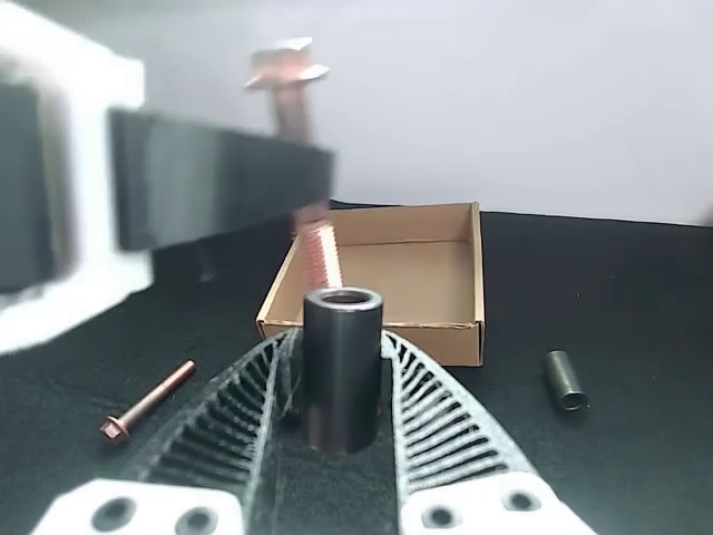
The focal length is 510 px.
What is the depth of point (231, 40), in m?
0.530
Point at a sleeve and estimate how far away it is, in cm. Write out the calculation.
Position in the image: (340, 390)
Opposite edges: (336, 454), (345, 287)
Size in pixels = sqrt((345 - 336)^2 + (454 - 287)^2) = 167 px
Real size: about 4.0 cm
Depth = focal length * real size / size in pixels = 510 * 4.0 / 167 = 12.2 cm
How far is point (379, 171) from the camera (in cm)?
54.3
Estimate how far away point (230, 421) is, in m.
0.097
